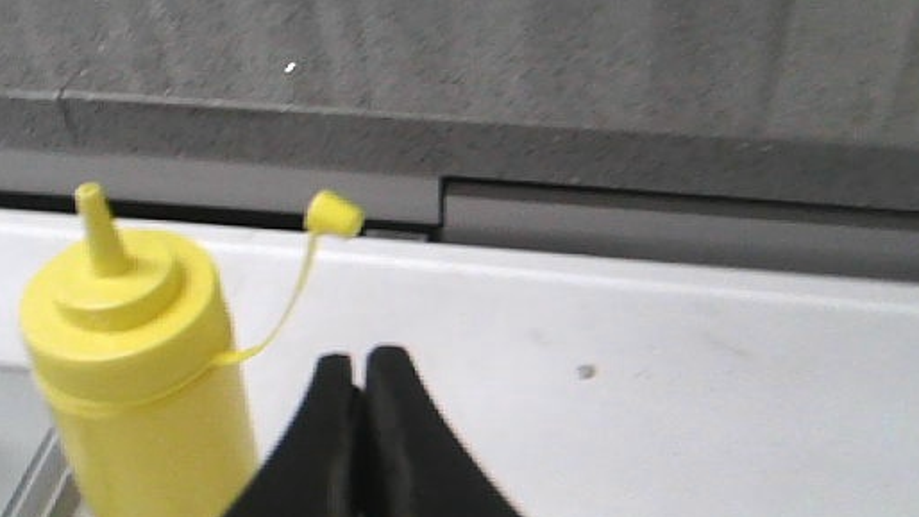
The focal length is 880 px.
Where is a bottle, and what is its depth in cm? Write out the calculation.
Pixel: (143, 403)
Edges: (20, 304), (247, 402)
Size in pixels = sqrt((247 - 20)^2 + (402 - 304)^2) = 247 px
True size ≈ 7.9 cm
Distance = focal length * true size / size in pixels = 880 * 7.9 / 247 = 28.1 cm
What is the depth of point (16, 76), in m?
0.55
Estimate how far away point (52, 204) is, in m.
0.60
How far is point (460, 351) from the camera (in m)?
0.46
